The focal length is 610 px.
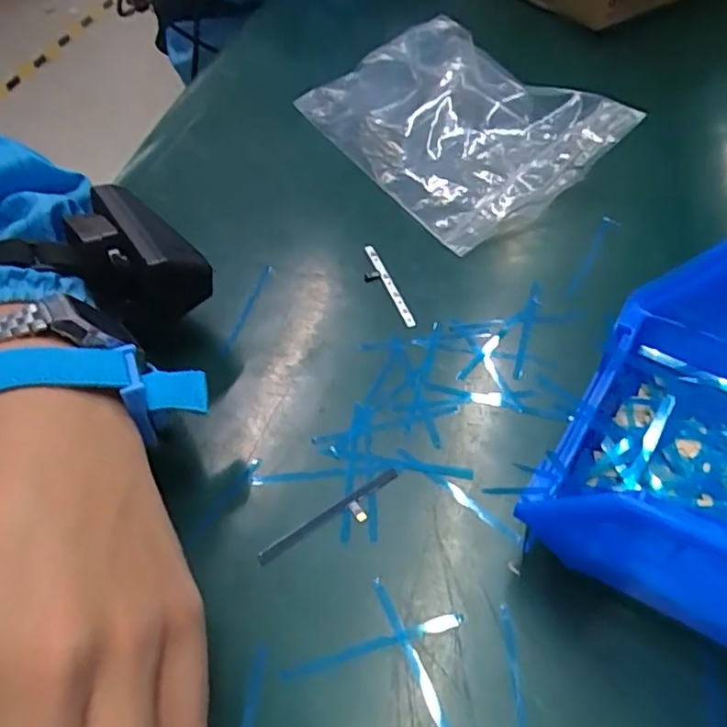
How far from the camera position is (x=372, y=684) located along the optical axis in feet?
0.634

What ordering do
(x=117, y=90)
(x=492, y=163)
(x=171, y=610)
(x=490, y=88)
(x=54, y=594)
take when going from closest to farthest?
1. (x=54, y=594)
2. (x=171, y=610)
3. (x=492, y=163)
4. (x=490, y=88)
5. (x=117, y=90)

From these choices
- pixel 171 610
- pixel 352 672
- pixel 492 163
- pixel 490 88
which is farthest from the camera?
pixel 490 88

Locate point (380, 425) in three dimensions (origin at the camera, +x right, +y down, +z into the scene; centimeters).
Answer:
(0.7, 2.6, 25.4)

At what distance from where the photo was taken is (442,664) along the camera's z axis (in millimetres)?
195

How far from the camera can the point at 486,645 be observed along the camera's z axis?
0.647ft

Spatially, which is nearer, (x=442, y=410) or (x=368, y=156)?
(x=442, y=410)

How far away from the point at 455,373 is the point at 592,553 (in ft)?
0.325

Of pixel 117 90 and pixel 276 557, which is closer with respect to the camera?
pixel 276 557

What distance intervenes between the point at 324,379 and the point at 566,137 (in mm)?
184

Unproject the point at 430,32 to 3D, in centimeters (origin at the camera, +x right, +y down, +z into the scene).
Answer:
(4.6, -22.9, 42.3)

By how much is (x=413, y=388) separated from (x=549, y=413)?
0.057m

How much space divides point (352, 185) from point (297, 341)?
126 millimetres

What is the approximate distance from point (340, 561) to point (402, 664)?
0.131ft

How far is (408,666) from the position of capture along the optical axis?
196mm

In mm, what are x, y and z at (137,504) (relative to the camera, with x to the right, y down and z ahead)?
(-68, 43, 185)

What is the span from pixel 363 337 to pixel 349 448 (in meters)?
0.062

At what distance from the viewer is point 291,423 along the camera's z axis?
0.845ft

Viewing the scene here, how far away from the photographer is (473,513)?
0.740 feet

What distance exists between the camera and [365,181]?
1.191ft

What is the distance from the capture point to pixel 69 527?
0.532 ft

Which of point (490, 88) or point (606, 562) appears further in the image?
point (490, 88)

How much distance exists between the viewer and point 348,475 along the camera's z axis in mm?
241
